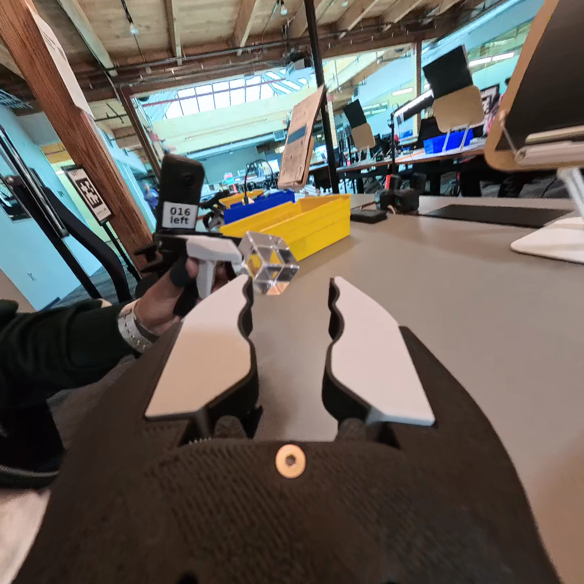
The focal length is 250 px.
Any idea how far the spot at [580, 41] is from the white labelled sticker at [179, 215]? The distance is about 50.6 centimeters.
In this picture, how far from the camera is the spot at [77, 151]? Maybe 142.7 centimeters.
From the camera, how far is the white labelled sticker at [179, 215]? Approximately 29.6 centimeters.
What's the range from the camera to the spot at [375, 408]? Close to 6.5 centimeters.
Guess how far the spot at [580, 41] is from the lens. About 28.1 centimeters from the camera.
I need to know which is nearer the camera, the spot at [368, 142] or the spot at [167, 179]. The spot at [167, 179] is closer to the camera.
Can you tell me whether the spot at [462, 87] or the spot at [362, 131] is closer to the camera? The spot at [462, 87] is nearer.
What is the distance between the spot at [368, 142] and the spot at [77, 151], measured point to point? 246.0 centimeters
